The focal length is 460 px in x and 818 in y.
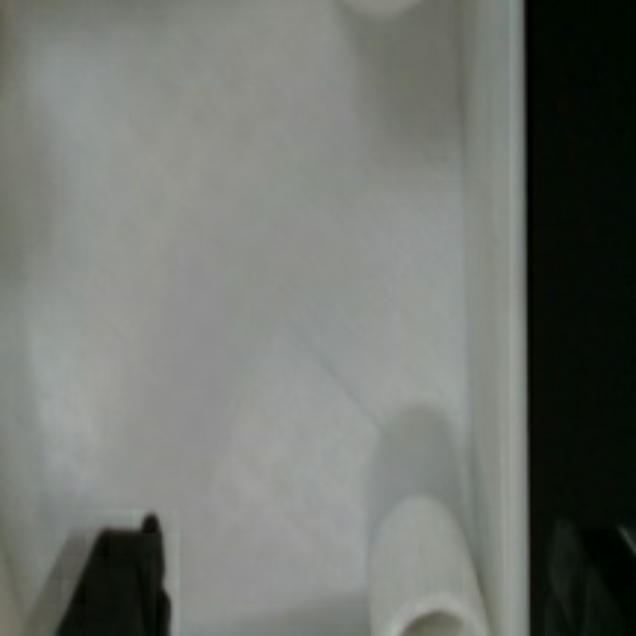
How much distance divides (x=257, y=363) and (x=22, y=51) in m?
0.078

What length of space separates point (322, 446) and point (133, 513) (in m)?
0.062

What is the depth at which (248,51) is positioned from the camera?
0.401 ft

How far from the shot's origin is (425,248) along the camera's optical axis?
5.18 inches

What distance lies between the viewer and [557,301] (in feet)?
0.439

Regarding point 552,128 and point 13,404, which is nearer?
point 552,128

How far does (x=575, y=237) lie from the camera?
5.13 inches

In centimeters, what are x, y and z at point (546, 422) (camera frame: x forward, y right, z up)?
(14.1, 7.0, -1.8)

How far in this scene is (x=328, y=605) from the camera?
156 millimetres

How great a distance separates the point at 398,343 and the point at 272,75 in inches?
2.20

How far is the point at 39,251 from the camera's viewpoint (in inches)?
5.31

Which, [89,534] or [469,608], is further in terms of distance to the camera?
[89,534]

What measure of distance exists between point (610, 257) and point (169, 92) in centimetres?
12.5

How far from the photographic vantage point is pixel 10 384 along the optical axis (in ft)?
0.470

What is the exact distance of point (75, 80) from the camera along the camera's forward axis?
0.125 metres

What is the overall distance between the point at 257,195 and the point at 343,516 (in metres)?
0.064

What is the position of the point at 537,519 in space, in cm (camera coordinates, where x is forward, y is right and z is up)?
(14.8, 7.0, -3.6)

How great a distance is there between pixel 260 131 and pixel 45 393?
81 millimetres

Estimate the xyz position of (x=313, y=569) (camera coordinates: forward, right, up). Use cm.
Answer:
(15.3, -0.1, -4.7)

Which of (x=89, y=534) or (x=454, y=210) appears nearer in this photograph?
(x=454, y=210)

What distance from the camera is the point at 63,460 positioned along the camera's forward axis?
0.148 m
